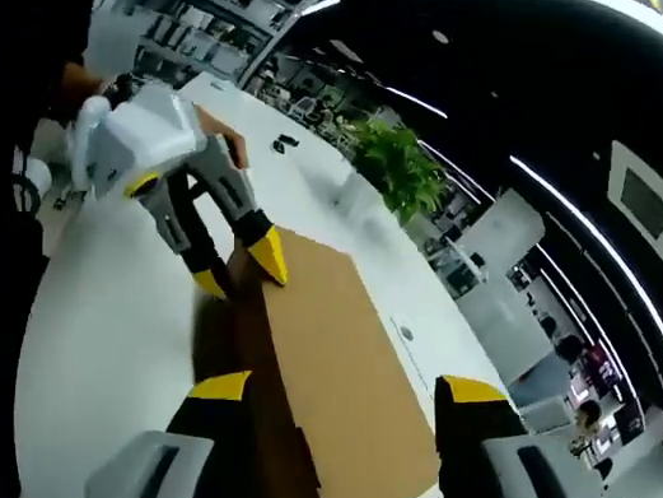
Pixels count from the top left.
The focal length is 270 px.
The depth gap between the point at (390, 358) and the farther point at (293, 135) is 38.3 in.
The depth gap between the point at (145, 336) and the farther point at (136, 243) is 2.4 in.
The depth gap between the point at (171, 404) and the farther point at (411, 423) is 1.1 in.
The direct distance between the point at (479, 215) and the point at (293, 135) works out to 198.8 in.
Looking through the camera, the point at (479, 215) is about 198.9 in away.
